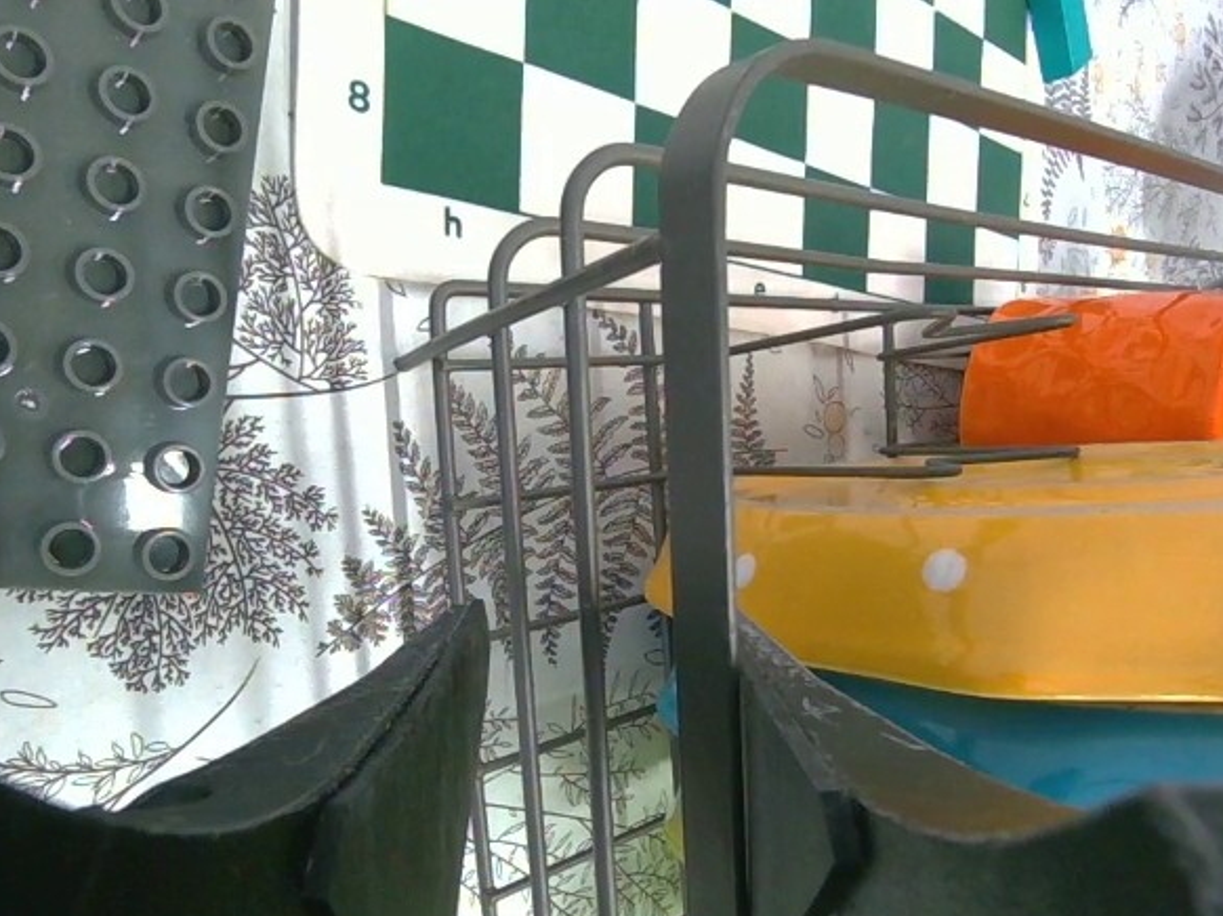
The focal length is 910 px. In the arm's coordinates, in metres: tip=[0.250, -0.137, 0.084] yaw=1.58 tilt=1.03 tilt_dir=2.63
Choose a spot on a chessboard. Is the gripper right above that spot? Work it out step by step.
Chessboard: pixel (463, 93)
Spot straight below the gripper: (383, 582)
Gap right in the picture ≈ 0.018 m
Gap up in the picture ≈ 0.114 m
Picture right, in the arm's axes = (cos(yaw), sin(yaw)) = (cos(1.58), sin(1.58)) = (-0.009, 1.000)
Picture up, in the arm's axes = (-sin(yaw), cos(yaw)) = (-1.000, -0.009)
Move = gap right · picture right + gap up · picture up = 0.018 · (-0.009, 1.000) + 0.114 · (-1.000, -0.009) = (-0.114, 0.017) m
New position = tip + move = (0.250, -0.137) + (-0.114, 0.017) = (0.136, -0.120) m
Length of the move = √((-0.114)² + 0.017²) = 0.115 m
Lined up (within 0.02 m)? 0.115 ≥ 0.02, so no
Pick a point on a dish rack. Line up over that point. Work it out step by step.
Dish rack: pixel (686, 475)
Spot straight below the gripper: (383, 582)
Gap right in the picture ≈ -0.011 m, ignoring height (the point only appears right of the landing spot because of the viewpoint)
Gap up in the picture ≈ 0.024 m
Picture right, in the arm's axes = (cos(yaw), sin(yaw)) = (cos(1.58), sin(1.58)) = (-0.009, 1.000)
Picture up, in the arm's axes = (-sin(yaw), cos(yaw)) = (-1.000, -0.009)
Move = gap right · picture right + gap up · picture up = -0.011 · (-0.009, 1.000) + 0.024 · (-1.000, -0.009) = (-0.024, -0.011) m
New position = tip + move = (0.250, -0.137) + (-0.024, -0.011) = (0.226, -0.148) m
Length of the move = √((-0.024)² + (-0.011)²) = 0.026 m
Lined up before the move (within 0.02 m)? 0.026 ≥ 0.02, so no
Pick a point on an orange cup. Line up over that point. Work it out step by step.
Orange cup: pixel (1175, 366)
Spot straight below the gripper: (383, 582)
Gap right in the picture ≈ 0.220 m
Gap up in the picture ≈ 0.060 m
Picture right, in the arm's axes = (cos(yaw), sin(yaw)) = (cos(1.58), sin(1.58)) = (-0.009, 1.000)
Picture up, in the arm's axes = (-sin(yaw), cos(yaw)) = (-1.000, -0.009)
Move = gap right · picture right + gap up · picture up = 0.220 · (-0.009, 1.000) + 0.060 · (-1.000, -0.009) = (-0.062, 0.219) m
New position = tip + move = (0.250, -0.137) + (-0.062, 0.219) = (0.188, 0.082) m
Length of the move = √((-0.062)² + 0.219²) = 0.228 m
Lined up before the move (within 0.02 m)? 0.228 ≥ 0.02, so no
